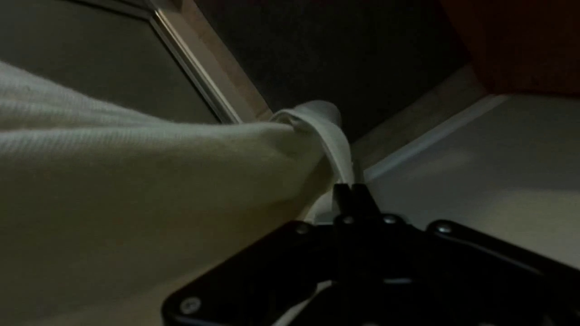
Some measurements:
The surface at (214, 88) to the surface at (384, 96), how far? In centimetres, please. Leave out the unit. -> 50.7
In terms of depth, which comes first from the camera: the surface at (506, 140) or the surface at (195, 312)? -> surface at (195, 312)
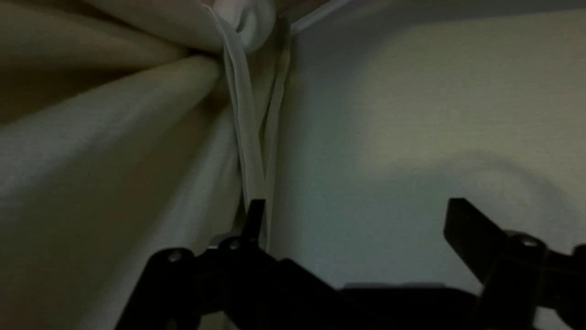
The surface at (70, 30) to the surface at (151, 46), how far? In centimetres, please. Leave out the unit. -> 6.4
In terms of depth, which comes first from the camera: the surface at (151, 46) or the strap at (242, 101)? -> surface at (151, 46)
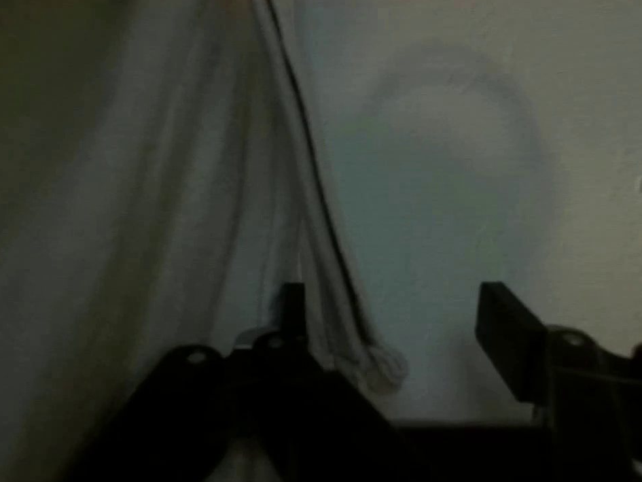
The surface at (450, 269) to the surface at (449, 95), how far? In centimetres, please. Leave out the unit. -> 9.9
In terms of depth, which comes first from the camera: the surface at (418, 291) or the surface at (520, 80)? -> surface at (418, 291)
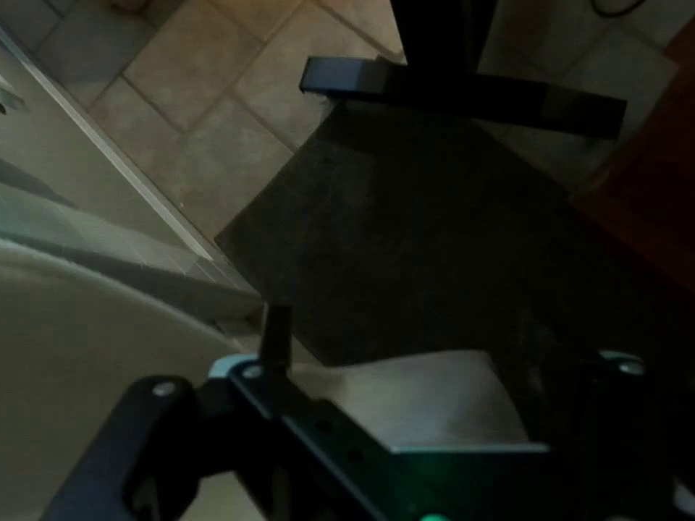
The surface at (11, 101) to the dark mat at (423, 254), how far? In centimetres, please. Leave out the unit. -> 85.4
